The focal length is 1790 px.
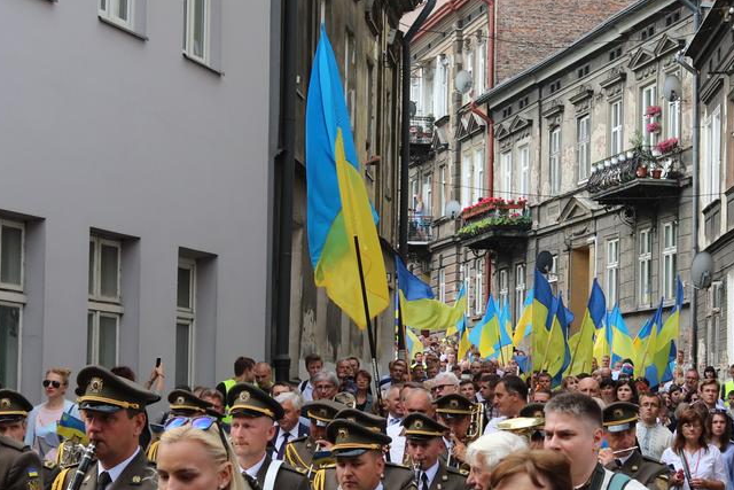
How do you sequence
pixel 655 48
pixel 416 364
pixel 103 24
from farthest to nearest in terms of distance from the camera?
pixel 655 48
pixel 416 364
pixel 103 24

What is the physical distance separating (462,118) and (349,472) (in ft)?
186

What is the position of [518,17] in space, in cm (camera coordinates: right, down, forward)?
(512, -766, 6059)

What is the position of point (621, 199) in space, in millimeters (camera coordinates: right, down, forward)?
(6784, -1222, 47853)

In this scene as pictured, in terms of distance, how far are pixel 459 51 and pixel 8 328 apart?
1980 inches

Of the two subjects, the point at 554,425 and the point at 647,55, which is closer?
the point at 554,425

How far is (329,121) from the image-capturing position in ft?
53.6

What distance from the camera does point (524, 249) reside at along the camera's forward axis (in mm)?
58049

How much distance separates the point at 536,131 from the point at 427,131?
429 inches

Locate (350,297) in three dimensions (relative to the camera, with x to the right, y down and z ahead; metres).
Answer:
(-0.15, 0.47, 15.74)

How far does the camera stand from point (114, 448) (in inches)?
280

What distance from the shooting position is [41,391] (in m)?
15.6

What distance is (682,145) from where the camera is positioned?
4503 centimetres

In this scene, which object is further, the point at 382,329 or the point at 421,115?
the point at 421,115

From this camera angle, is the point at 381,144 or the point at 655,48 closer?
the point at 381,144

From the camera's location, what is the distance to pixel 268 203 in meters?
20.7

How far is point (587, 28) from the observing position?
6121 cm

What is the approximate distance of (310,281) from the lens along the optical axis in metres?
24.6

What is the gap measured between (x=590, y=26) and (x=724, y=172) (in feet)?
71.2

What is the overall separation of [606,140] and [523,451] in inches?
1826

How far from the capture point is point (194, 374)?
756 inches

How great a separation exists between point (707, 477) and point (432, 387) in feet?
10.1

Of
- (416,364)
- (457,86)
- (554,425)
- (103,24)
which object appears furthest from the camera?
(457,86)
